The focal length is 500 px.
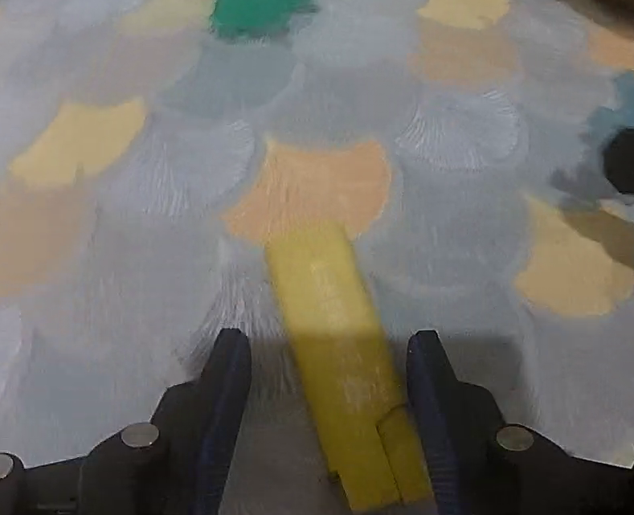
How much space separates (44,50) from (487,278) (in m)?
0.21

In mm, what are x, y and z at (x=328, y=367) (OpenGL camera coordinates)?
(3, -27, -119)

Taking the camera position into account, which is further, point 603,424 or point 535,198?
point 535,198

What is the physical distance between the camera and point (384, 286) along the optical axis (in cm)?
14.0

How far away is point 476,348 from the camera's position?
13.1cm

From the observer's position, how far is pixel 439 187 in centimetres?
15.9

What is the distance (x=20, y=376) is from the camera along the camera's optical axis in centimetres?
12.1

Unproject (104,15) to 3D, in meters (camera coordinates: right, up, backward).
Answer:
(-0.105, 0.117, -0.206)

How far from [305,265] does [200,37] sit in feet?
0.42

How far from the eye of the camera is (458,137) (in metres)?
0.17

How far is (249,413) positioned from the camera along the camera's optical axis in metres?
0.12

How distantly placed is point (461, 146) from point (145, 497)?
0.15 meters

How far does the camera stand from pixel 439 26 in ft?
0.67

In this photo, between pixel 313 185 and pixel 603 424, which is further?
pixel 313 185

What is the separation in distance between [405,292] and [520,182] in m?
0.06

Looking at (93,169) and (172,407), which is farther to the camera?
(93,169)

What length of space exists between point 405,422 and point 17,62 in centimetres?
22.2

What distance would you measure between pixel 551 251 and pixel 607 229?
2.7cm

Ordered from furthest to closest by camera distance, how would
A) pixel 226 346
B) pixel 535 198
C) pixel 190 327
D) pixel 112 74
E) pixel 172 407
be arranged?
pixel 112 74 → pixel 535 198 → pixel 190 327 → pixel 226 346 → pixel 172 407

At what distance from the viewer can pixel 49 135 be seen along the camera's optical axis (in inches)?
6.56

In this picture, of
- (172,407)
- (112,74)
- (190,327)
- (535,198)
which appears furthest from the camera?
(112,74)

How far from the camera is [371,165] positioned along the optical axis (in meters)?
0.16

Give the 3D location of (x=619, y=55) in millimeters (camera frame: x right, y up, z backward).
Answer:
(156, 101, -205)
